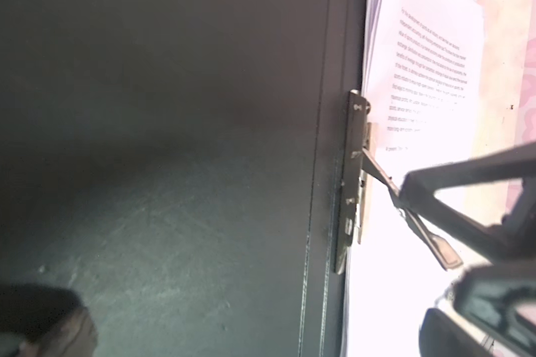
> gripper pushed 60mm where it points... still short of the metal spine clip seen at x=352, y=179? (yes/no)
yes
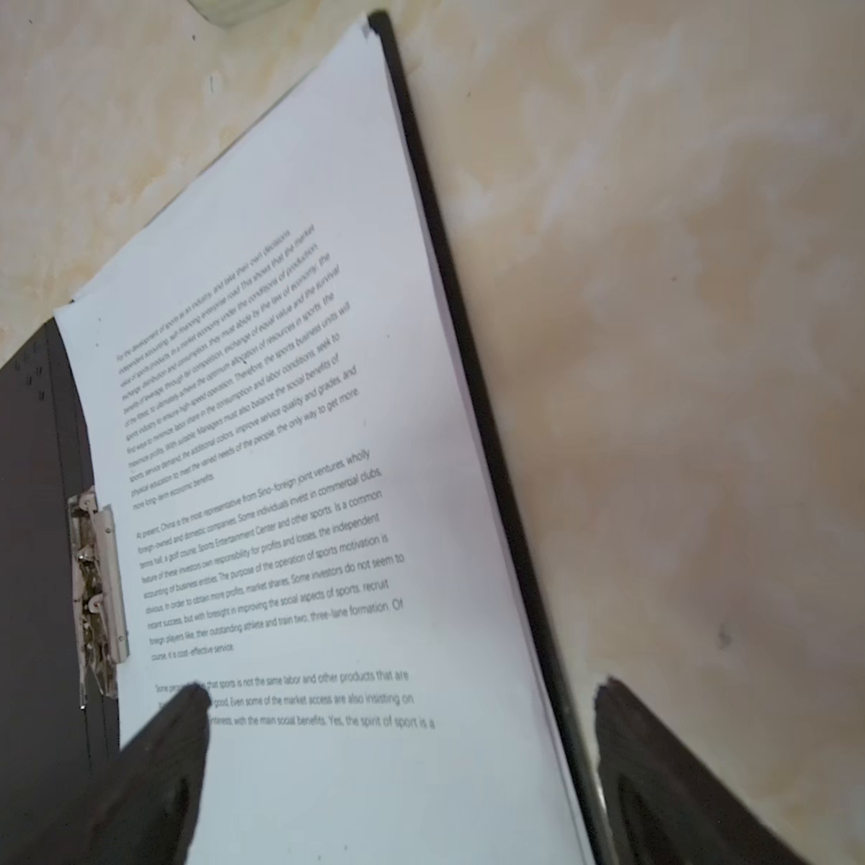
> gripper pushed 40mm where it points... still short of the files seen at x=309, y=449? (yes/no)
yes
